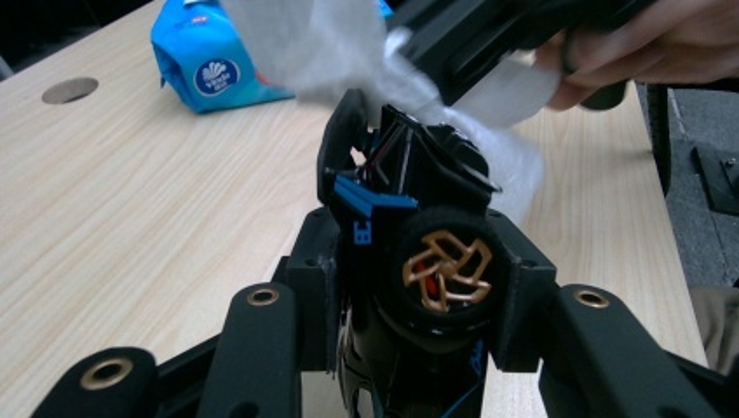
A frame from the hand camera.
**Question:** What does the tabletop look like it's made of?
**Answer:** Light wood or wood laminate

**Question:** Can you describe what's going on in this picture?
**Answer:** Black gripper fingers with brass-coloured fittings are around a glossy black object that has blue markings and a copper-coloured, spoked wheel-like part. Behind it, a hand holds a dark device near some blurry white, thin material. All of this is over a pale wood-look table, with grey flooring visible on the right.

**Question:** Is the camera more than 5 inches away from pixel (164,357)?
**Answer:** Yes.

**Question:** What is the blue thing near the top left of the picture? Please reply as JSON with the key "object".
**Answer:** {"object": "blue plastic package with a round white-edged logo"}

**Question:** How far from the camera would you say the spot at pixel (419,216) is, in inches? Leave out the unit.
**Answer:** 3.0

